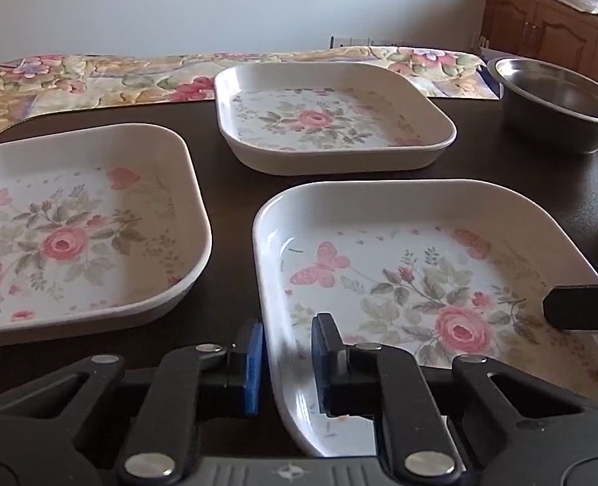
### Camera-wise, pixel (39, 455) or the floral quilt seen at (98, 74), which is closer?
pixel (39, 455)

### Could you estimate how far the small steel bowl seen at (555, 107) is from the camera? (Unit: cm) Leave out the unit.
28.7

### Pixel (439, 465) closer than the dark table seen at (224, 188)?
yes

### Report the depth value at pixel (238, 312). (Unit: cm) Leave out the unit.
18.7

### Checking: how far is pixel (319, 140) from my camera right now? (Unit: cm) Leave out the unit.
30.0

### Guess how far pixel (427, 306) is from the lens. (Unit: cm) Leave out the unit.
19.0

